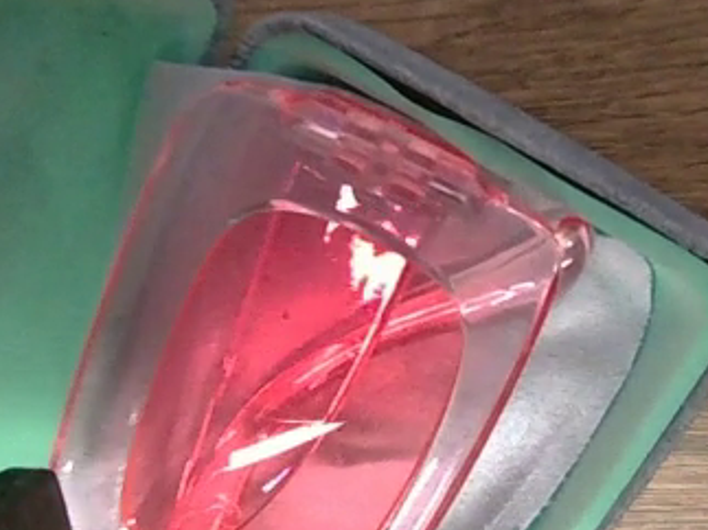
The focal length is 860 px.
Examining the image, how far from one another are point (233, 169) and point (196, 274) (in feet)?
0.040

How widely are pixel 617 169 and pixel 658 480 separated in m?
0.044

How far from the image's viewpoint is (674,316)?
0.323 ft

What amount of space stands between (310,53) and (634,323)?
5.2 cm

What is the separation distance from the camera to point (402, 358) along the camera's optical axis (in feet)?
0.308

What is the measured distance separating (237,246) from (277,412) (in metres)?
0.019

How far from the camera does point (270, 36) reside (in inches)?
3.91

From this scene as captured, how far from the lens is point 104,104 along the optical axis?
0.092m

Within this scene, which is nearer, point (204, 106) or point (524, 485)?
point (204, 106)

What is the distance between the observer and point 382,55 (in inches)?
3.71

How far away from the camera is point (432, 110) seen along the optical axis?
3.73 inches

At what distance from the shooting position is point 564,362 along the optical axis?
0.109 metres

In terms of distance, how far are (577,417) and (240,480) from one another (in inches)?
1.67

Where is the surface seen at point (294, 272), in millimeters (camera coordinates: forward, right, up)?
(92, -6, -1)

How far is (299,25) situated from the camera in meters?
0.097

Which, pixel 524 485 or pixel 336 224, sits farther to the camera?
pixel 524 485

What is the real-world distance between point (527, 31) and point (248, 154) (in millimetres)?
39

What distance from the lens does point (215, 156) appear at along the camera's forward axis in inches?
3.56

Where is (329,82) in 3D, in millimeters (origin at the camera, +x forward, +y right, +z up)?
(99, -3, 21)

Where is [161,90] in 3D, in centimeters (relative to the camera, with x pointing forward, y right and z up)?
(9.4, -2.1, 1.9)
